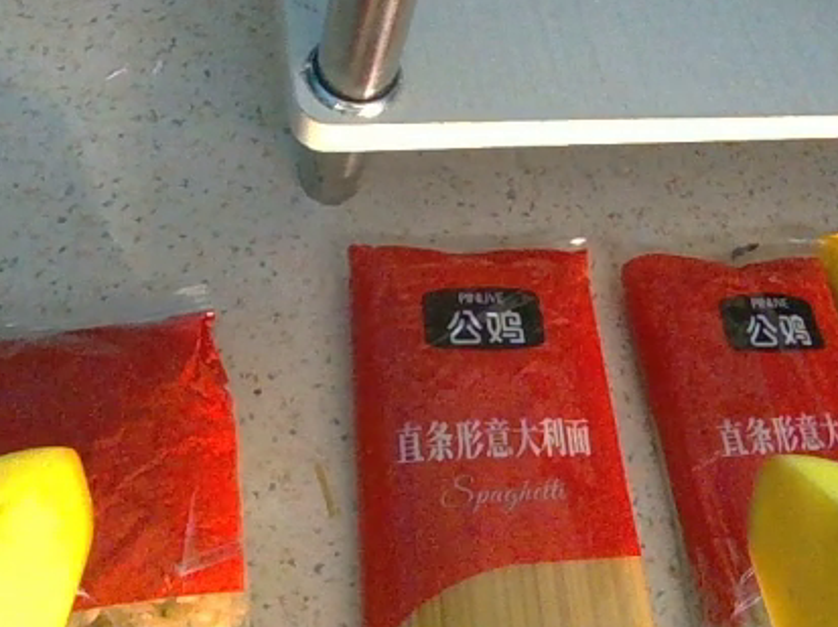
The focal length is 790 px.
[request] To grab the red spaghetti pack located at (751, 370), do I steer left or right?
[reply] right
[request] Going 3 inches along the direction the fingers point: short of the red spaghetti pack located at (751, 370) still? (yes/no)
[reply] yes
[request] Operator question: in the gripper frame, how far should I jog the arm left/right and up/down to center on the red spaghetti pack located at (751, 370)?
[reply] right by 4.5 inches and down by 3.9 inches
